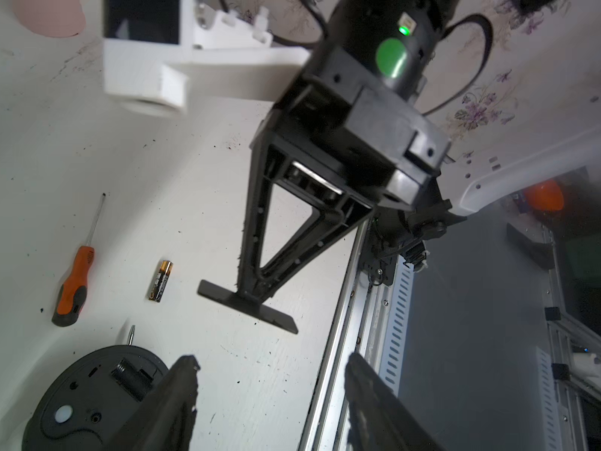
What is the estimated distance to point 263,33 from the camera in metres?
0.116

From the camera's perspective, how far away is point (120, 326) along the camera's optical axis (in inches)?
11.02

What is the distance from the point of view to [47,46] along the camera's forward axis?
34.7 cm

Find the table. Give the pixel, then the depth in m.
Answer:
(14, 156), 0.282 m

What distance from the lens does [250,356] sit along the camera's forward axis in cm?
33.5

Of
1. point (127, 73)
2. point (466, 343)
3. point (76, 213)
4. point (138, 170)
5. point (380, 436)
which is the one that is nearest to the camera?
point (380, 436)

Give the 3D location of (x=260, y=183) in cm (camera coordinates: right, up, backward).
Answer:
(-1.9, 1.8, -11.5)

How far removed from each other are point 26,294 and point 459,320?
0.681 m

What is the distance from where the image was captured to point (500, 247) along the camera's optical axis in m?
0.680

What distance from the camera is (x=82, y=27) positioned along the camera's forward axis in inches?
14.98

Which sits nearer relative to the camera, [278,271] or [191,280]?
[278,271]

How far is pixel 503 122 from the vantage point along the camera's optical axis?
0.624m

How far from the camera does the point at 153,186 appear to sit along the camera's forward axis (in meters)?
0.350

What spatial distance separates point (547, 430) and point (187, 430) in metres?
0.732

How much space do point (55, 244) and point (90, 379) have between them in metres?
0.163

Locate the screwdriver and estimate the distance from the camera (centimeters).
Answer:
(74,283), 25.5 centimeters

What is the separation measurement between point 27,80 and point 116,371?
40.4 centimetres

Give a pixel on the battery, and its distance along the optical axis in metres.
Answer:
(161,280), 0.306 metres

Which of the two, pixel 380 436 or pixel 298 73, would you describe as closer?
pixel 380 436

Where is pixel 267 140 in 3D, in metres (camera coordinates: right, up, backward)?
(-0.015, 0.034, -0.107)
